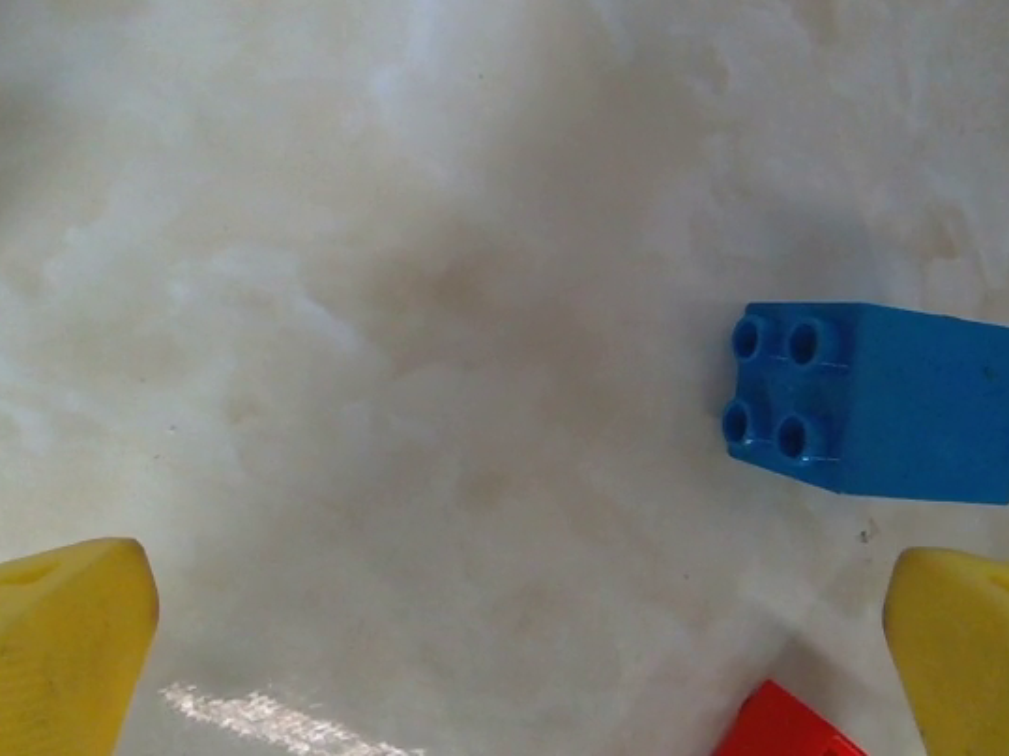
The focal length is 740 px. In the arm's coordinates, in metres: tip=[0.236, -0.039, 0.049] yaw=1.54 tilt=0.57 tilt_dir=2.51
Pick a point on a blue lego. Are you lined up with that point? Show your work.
Blue lego: at (860, 399)
Where the gripper would land: (442, 506)
Error right in the image ~ 0.061 m
Error up in the image ~ 0.021 m
Image right, in the arm's axes = (cos(yaw), sin(yaw)) = (cos(1.54), sin(1.54)) = (0.031, 1.000)
Image up, in the arm's axes = (-sin(yaw), cos(yaw)) = (-1.000, 0.031)
Move = error right * image right + error up * image up = 0.061 * (0.031, 1.000) + 0.021 * (-1.000, 0.031) = (-0.019, 0.062) m
Goal = tip + move = (0.236, -0.039) + (-0.019, 0.062) = (0.217, 0.023) m
Distance to move = sqrt((-0.019)**2 + 0.062**2) = 0.065 m
Lined up (within 0.02 m)? 0.065 >= 0.02, so no
